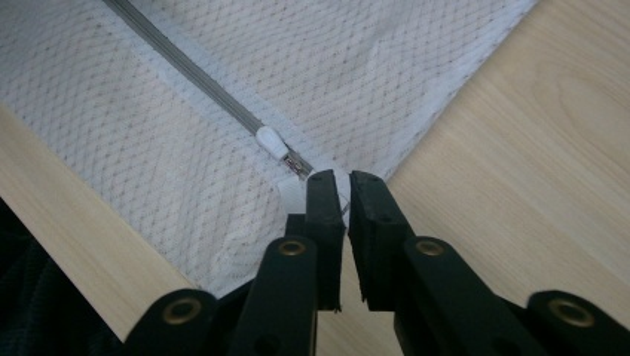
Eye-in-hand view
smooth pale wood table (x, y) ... <535, 149>
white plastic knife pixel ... no white plastic knife in this image
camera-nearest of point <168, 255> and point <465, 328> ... point <465, 328>
